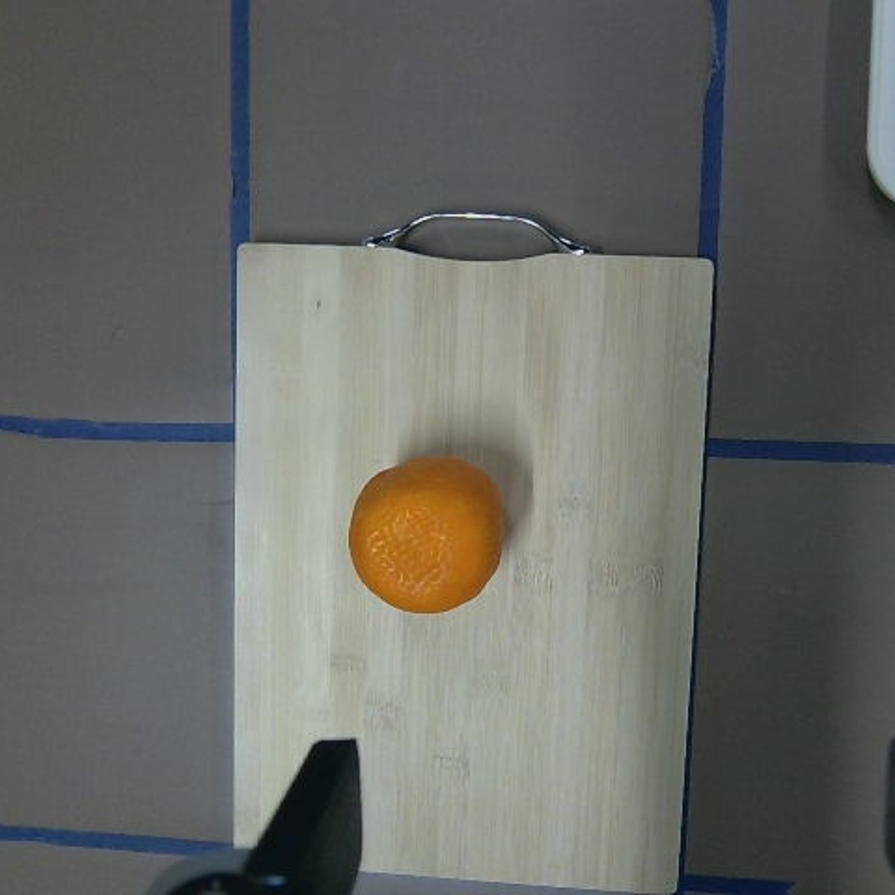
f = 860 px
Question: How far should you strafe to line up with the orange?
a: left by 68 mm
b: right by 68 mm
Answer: a

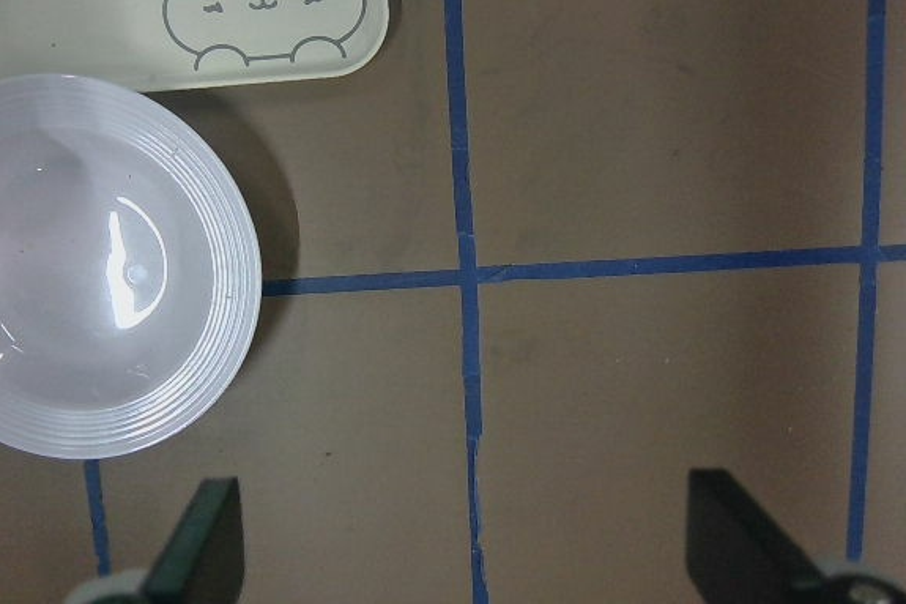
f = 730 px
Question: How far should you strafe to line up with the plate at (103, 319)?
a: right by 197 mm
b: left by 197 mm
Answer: b

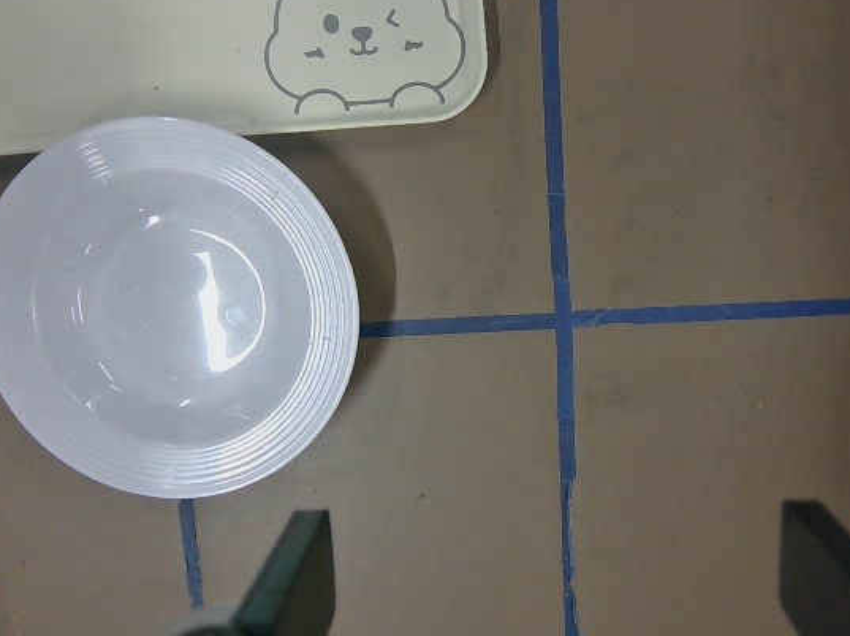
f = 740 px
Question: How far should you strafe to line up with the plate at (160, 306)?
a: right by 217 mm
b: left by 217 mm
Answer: b

